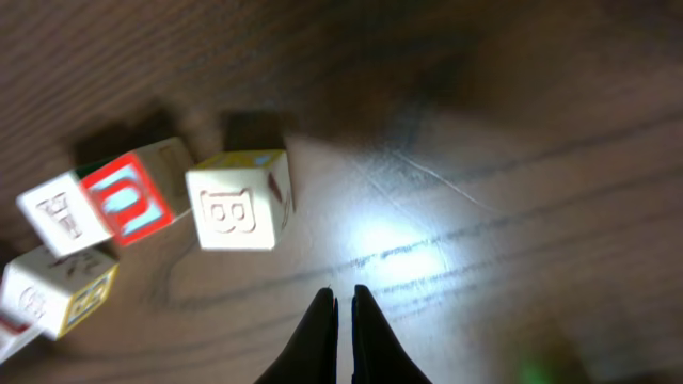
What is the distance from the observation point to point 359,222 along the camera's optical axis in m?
0.150

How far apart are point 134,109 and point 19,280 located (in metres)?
0.090

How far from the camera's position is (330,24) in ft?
0.415

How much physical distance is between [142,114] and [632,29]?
0.611 feet

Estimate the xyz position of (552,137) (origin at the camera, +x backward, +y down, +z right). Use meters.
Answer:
(-0.128, -0.020, 0.080)

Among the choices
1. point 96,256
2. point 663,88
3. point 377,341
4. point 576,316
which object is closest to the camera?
point 377,341

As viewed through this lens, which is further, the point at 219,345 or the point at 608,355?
the point at 219,345

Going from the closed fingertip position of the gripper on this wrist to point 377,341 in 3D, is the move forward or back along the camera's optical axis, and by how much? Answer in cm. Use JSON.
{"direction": "back", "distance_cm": 3.0}

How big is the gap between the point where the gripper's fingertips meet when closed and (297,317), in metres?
0.085

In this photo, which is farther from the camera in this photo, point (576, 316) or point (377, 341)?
point (576, 316)

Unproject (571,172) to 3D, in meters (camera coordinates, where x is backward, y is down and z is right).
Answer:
(-0.131, -0.007, 0.089)

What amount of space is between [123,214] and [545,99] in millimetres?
162

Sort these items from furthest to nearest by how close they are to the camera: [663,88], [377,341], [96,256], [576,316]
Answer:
1. [96,256]
2. [576,316]
3. [663,88]
4. [377,341]

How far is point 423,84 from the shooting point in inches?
5.06

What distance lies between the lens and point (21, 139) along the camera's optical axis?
162 millimetres

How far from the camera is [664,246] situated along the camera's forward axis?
0.135 meters

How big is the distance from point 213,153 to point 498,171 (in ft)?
0.386

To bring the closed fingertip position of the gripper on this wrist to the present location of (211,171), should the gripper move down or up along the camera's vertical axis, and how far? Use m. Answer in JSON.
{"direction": "up", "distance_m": 0.041}

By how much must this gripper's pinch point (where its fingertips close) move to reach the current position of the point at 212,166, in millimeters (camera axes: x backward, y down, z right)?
(-29, -43, -45)

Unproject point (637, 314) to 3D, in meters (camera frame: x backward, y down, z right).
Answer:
(-0.146, 0.053, 0.127)

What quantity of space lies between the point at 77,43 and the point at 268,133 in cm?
8.8

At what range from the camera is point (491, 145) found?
13.2cm

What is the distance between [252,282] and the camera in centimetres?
16.9

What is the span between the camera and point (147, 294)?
182 millimetres

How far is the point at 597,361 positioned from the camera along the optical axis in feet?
0.512

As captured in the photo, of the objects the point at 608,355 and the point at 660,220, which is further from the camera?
the point at 608,355

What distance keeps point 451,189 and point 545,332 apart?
8.2cm
